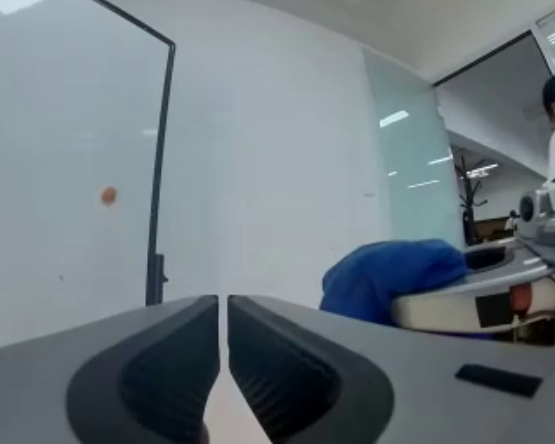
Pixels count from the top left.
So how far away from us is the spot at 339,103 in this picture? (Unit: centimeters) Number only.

137.8

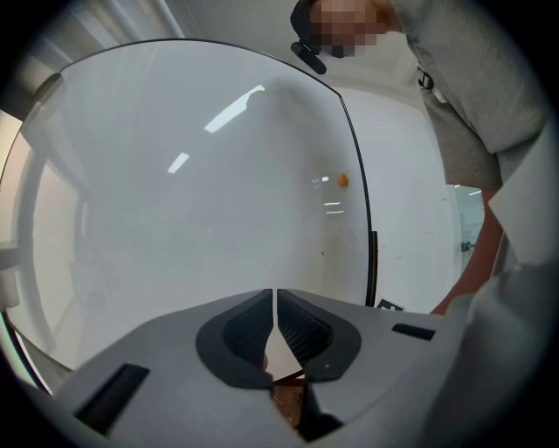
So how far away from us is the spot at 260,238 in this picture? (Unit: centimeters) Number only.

19.3

